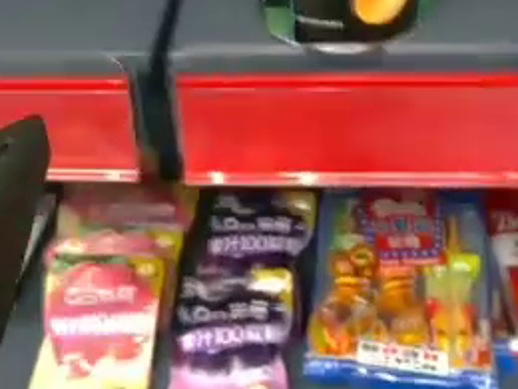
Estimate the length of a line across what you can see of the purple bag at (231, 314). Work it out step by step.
Actual size ≈ 10.4 cm
Opposite edges: (178, 308), (291, 321)
Size in the image = √((291 − 178)² + (321 − 308)²) = 114 px
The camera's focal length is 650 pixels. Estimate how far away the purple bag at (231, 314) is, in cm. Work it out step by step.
Depth = focal length × actual size / size in the image = 650 × 10.4 / 114 = 59.3 cm
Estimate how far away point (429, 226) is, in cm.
60.1
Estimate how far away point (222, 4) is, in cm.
24.3
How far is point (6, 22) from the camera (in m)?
0.25
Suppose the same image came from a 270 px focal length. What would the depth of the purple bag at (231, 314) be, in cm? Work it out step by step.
Depth = focal length × actual size / size in the image = 270 × 10.4 / 114 = 24.6 cm
